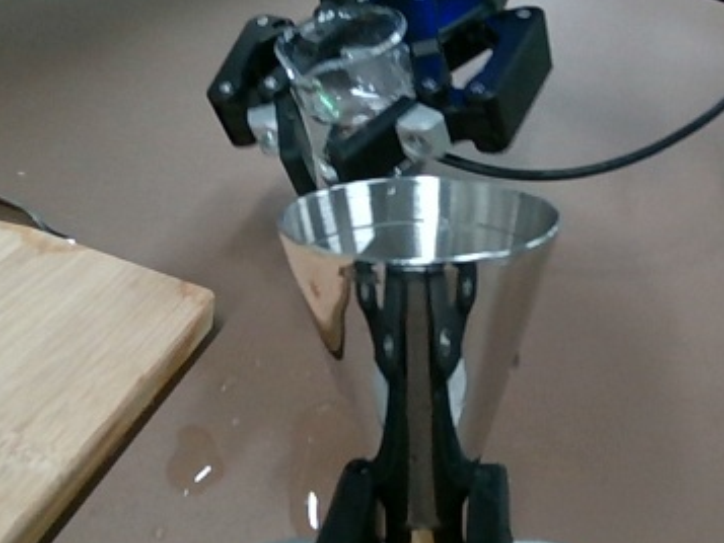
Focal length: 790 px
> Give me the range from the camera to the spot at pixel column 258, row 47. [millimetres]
The estimated depth of the spot at pixel column 258, row 47 from the camera is 312 mm.
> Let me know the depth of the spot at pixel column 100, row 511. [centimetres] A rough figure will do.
Relative to the camera, the spot at pixel column 100, row 511 sits at a depth of 26 cm.
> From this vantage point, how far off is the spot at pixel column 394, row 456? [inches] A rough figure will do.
Looking through the camera, the spot at pixel column 394, row 456 is about 5 in away.
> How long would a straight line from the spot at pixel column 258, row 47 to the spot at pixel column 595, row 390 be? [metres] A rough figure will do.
The segment joining the spot at pixel column 258, row 47 and the spot at pixel column 595, row 390 has a length of 0.20 m.
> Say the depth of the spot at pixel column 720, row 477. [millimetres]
Looking through the camera, the spot at pixel column 720, row 477 is about 311 mm away.
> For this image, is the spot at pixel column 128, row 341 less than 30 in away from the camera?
yes
